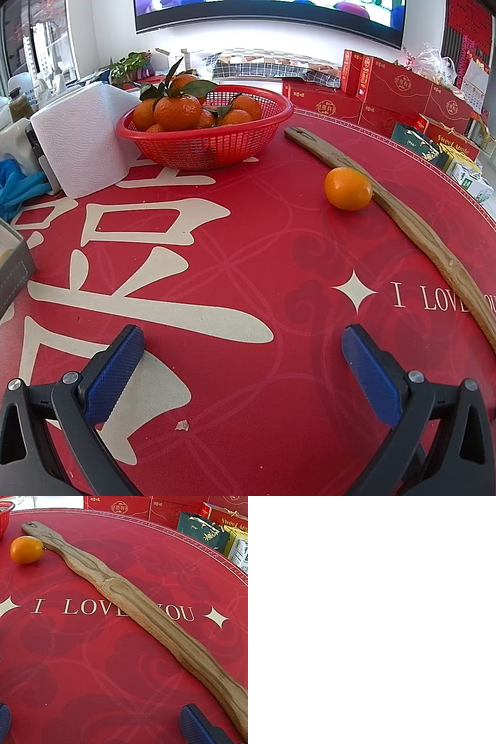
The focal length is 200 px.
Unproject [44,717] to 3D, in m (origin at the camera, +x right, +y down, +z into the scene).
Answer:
(-0.045, 0.056, 0.101)

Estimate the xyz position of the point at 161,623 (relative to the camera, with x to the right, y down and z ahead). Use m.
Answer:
(0.028, 0.003, 0.152)

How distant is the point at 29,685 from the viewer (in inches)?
4.44

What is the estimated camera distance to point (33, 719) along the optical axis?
98 millimetres

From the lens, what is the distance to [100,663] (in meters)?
0.13

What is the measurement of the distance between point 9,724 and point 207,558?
298 mm

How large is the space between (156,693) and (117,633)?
0.05 m

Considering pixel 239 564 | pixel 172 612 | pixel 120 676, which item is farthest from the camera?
pixel 239 564

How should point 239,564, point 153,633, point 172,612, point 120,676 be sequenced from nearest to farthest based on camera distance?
point 120,676 → point 153,633 → point 172,612 → point 239,564

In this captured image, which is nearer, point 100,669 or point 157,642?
point 100,669

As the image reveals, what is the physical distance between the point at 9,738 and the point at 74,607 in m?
0.11

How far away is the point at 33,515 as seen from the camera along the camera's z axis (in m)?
0.34

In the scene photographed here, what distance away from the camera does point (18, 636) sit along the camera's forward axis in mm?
138

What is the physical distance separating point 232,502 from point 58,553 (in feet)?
4.91

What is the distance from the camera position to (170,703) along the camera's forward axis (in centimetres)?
11.7

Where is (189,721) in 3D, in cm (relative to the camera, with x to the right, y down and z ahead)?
(3.7, 5.2, 9.5)

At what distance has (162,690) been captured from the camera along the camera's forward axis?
0.12 m

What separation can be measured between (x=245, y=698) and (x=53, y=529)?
0.32m

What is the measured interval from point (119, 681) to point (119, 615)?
0.06m

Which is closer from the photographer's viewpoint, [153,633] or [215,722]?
[215,722]

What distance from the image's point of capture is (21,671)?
0.390 ft

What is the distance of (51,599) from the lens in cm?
16.9
